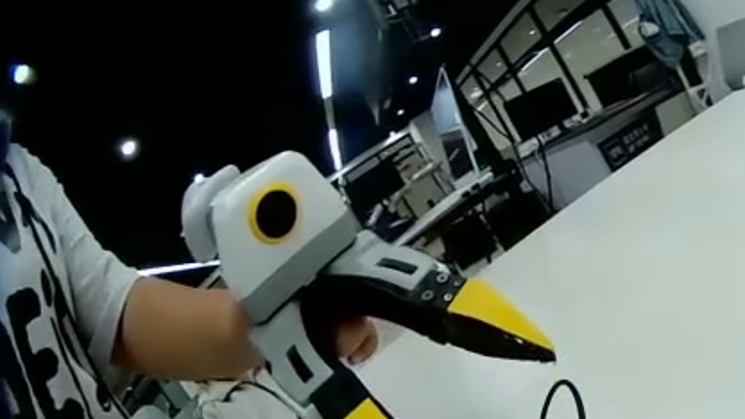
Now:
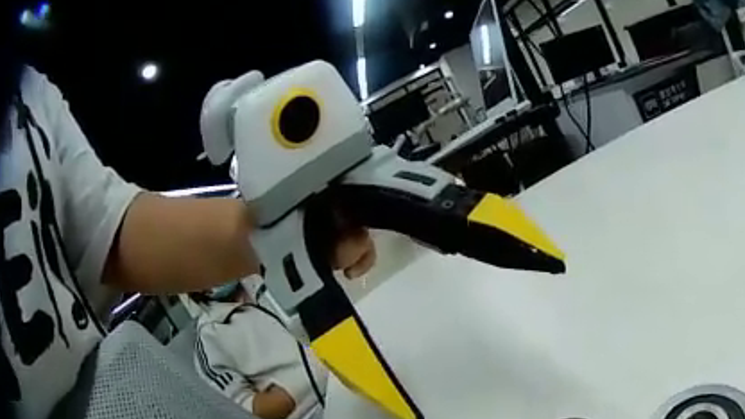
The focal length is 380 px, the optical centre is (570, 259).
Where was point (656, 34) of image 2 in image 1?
[615, 80]
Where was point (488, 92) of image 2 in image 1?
[453, 163]
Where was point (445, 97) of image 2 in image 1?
[417, 163]
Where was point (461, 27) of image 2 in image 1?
[426, 93]
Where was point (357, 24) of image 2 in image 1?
[325, 95]
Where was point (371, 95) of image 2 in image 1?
[345, 165]
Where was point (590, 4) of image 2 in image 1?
[548, 57]
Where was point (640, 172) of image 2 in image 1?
[600, 233]
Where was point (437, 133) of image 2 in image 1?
[414, 199]
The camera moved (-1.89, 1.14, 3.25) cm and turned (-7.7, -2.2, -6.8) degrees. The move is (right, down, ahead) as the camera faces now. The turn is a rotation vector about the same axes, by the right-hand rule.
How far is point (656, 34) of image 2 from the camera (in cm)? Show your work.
In image 1: (615, 80)
Lens distortion: too large to triangulate
Depth ≈ 260.5 cm
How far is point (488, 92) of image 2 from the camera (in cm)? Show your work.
In image 1: (453, 163)
Lens distortion: too large to triangulate
Depth ≈ 79.5 cm
